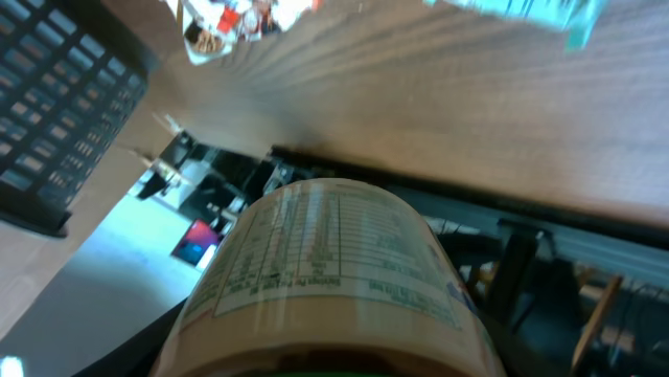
Input: how far apart the spot at (91, 27) and the spot at (280, 66)
Answer in metres. A rough figure will do. Digits only.
Output: 0.28
Input: Not the pixel distance, the real one: how far is the spot at (468, 226) from the spot at (440, 302)? Answer in metres. A rough figure will do. Digits only.
Output: 0.32
Input: Could you check which is nearer to the camera, the spot at (468, 226) or the spot at (278, 110)?
Output: spot at (468, 226)
Input: What's the camera depth reading for the spot at (280, 66)? Answer in metres. A rough figure will do. Digits only.
Output: 0.34
Input: please estimate depth for the spot at (41, 42)
Answer in metres. A rough figure will do. Digits only.
Output: 0.39
Input: What's the distance to the spot at (440, 302) from the camera position? Answer in metres. A rough figure will do. Digits only.
Output: 0.07
Input: I want to know how far the spot at (50, 28) is from the spot at (278, 110). Answer in metres. A rough figure will do. Digits only.
Output: 0.28
Input: Camera-to-spot at (91, 27) range? Answer in metres. A rough figure will do. Digits only.
Output: 0.43
